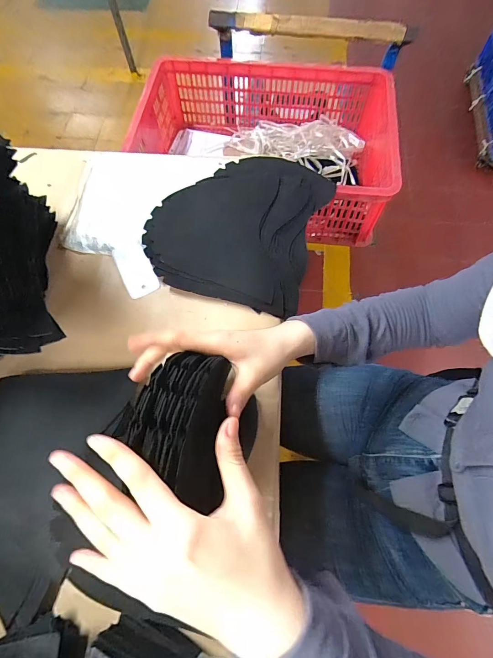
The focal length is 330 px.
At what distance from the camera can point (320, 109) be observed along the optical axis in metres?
0.913

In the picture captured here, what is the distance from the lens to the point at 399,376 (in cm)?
57.1

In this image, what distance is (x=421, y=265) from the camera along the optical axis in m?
1.547

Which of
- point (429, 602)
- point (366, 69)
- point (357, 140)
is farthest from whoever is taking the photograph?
point (357, 140)

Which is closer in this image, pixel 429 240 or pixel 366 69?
pixel 366 69

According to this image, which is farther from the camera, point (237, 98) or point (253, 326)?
point (237, 98)

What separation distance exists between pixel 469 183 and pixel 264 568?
176.8cm

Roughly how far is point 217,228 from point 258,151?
45.4cm

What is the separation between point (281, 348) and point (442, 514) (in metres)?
0.276

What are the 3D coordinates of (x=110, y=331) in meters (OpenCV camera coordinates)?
(-0.212, 0.004, 0.516)

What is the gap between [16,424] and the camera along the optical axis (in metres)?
0.433

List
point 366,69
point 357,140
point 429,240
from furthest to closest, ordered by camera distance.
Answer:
point 429,240, point 357,140, point 366,69

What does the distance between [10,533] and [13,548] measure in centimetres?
1.7

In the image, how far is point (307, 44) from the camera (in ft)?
2.670

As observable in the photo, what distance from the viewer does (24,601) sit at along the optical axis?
1.210 feet

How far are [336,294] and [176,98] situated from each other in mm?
869

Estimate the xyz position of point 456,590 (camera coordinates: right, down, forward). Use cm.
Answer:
(24.7, 30.6, 38.8)

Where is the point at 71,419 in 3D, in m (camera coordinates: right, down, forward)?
(-0.233, 0.120, 0.441)

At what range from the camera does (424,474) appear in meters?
0.401

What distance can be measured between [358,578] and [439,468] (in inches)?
8.26

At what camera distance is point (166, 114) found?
917mm

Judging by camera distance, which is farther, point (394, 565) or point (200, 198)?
point (200, 198)

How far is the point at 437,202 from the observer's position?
58.05 inches
